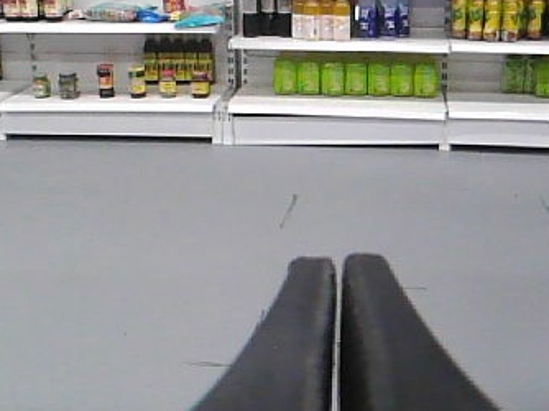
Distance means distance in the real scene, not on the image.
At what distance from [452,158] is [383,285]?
3.024 m

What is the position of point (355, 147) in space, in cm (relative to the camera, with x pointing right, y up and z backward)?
(31.8, 22.8, -319.2)

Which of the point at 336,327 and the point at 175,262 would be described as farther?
the point at 175,262

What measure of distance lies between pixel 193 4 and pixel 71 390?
2116mm

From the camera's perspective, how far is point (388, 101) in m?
3.264

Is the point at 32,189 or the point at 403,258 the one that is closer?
the point at 403,258

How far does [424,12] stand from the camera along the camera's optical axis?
3.352 metres

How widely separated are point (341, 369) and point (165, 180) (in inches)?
111.08

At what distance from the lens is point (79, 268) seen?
2.273 meters

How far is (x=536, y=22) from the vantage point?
10.108 ft

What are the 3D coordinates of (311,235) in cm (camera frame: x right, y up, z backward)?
(10.9, -9.0, -244.4)

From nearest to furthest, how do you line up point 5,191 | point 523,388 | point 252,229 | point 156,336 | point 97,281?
point 523,388, point 156,336, point 97,281, point 252,229, point 5,191

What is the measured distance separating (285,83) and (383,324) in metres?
3.269

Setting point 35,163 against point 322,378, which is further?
point 35,163

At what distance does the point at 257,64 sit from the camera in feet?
11.545

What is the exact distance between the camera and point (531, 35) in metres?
3.106

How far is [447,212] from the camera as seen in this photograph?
2.578 meters

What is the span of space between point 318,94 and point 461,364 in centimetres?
173.1

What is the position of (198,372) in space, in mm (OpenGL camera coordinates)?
(-160, -351, -1809)

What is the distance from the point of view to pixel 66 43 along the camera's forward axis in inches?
140.74

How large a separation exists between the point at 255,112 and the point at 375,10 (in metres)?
0.620

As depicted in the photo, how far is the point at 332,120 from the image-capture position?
3169mm

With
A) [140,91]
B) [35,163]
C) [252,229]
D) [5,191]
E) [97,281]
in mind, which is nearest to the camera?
[97,281]
